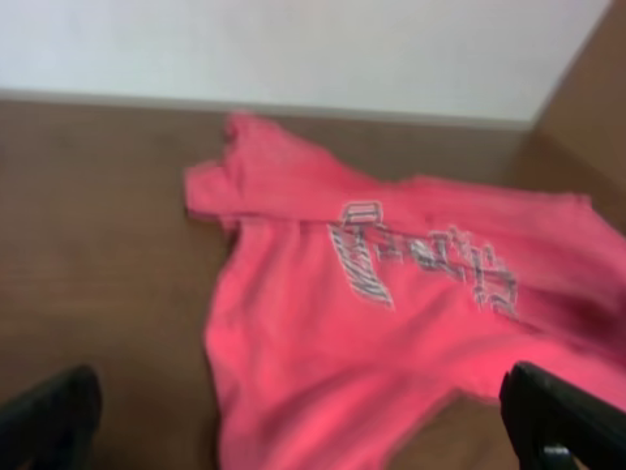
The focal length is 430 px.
dist the surface at (26,240) to the surface at (372,187):
37.1 centimetres
Euclidean the surface at (321,227)–the surface at (184,28):
31.3 centimetres
range to the surface at (65,48):
48.2 centimetres
